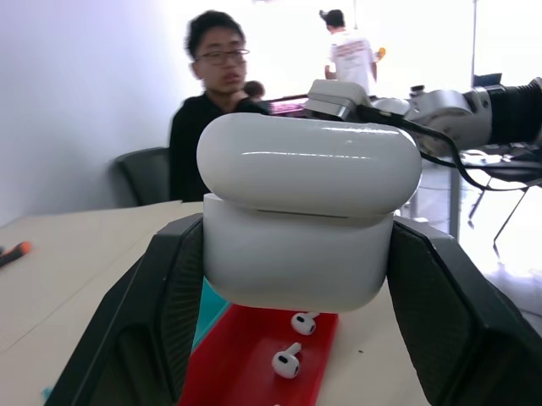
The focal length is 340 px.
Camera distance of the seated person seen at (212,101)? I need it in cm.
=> I'd say 93.7cm.
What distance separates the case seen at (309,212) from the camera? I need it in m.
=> It's roughly 0.083m from the lens.
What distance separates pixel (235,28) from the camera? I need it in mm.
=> Roughly 903mm from the viewpoint.
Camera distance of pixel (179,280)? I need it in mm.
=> It's about 72mm away.
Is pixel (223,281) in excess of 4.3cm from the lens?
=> Yes
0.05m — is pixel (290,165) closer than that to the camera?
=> No
